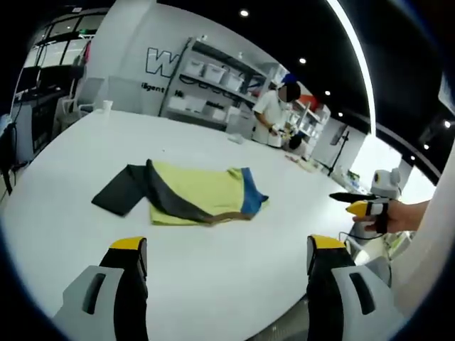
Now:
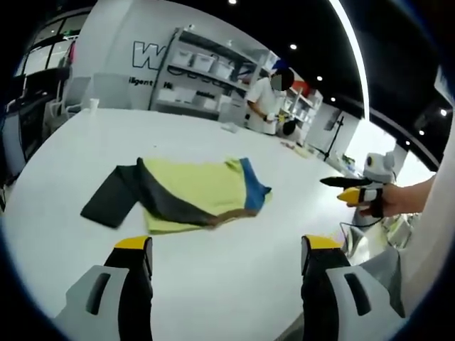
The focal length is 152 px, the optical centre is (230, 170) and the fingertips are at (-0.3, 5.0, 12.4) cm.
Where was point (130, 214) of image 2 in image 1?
[136, 206]
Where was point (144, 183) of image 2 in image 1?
[152, 182]
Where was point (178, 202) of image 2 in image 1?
[181, 201]
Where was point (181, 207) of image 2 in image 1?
[183, 205]
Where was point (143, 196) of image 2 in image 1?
[149, 192]
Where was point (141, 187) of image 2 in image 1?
[148, 184]
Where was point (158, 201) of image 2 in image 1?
[162, 198]
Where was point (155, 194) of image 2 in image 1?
[160, 192]
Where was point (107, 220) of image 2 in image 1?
[116, 209]
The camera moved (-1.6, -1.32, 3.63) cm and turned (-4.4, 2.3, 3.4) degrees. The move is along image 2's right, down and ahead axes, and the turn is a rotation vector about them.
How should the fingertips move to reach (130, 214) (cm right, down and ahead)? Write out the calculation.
Same point in image 1: (136, 206)
Lens distortion: large, but it mostly cancels out here
With the camera's turn undone = (136, 206) rotated by (4.4, -2.3, -3.4) degrees = (131, 200)
Disparity in y = 200 - 214 = -14 px
Pixels from centre = 200 - 170 = 30 px
Depth = (focal length * move down - pixels from centre * move ahead) / disparity = (152 * (-1.32) - 30 * 3.63) / (-14) = (-200.64 - 108.9) / (-14) = -309.54 / (-14) = 22.1 cm
Right of the camera: about -18.0 cm
Down from the camera: about 7.9 cm
From the fingertips = (right, down, depth) - fingertips = (-18.0, 7.9, 22.1) - (-0.3, 5.0, 12.4) = (-17.7, 2.9, 9.7) cm
Between the fingers? no
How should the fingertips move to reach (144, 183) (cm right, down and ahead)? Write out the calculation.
Same point in image 1: (152, 182)
Lens distortion: too large to triangulate
Depth: about 28.5 cm
Right of the camera: about -18.3 cm
Down from the camera: about 2.8 cm
From the fingertips = (right, down, depth) - fingertips = (-18.3, 2.8, 28.5) - (-0.3, 5.0, 12.4) = (-18.0, -2.2, 16.1) cm
Between the fingers? no
